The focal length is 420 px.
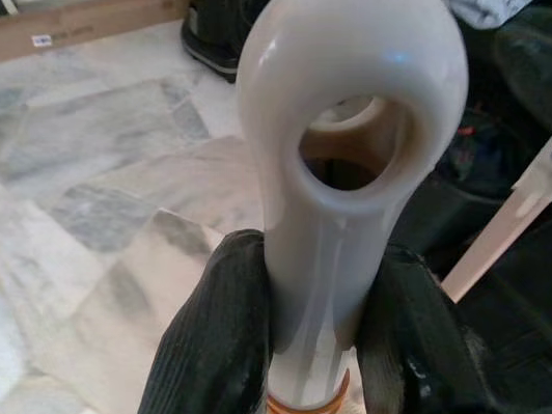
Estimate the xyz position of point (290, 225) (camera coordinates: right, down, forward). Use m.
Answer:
(0.002, 0.003, 0.064)

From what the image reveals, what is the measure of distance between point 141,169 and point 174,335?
1.073 meters

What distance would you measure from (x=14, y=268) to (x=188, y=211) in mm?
383

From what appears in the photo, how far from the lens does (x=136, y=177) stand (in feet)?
3.480

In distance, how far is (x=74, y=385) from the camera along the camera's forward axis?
75.6 centimetres

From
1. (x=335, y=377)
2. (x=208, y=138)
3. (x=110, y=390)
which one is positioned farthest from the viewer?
(x=208, y=138)

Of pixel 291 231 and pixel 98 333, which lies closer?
pixel 291 231

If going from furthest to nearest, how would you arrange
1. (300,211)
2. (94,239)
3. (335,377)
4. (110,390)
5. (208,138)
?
(208,138) > (94,239) > (110,390) > (335,377) > (300,211)

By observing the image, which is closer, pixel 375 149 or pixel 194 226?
pixel 375 149

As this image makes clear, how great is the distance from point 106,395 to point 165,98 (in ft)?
2.748

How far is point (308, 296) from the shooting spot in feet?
0.239

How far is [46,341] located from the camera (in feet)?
2.613

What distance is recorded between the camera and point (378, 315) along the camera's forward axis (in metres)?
0.074

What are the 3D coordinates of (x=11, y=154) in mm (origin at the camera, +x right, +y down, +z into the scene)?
(-653, -131, 1050)

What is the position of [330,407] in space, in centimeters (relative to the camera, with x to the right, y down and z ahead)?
(1.4, 5.2, 10.7)

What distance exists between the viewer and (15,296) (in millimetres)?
841

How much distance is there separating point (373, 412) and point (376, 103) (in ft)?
0.163

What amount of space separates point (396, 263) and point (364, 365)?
2.0 centimetres

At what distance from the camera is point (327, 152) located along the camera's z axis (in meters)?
0.067

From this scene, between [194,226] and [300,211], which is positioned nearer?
[300,211]

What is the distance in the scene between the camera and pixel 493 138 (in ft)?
2.994

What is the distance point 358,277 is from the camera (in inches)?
2.80

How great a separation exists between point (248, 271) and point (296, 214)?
0.056 ft
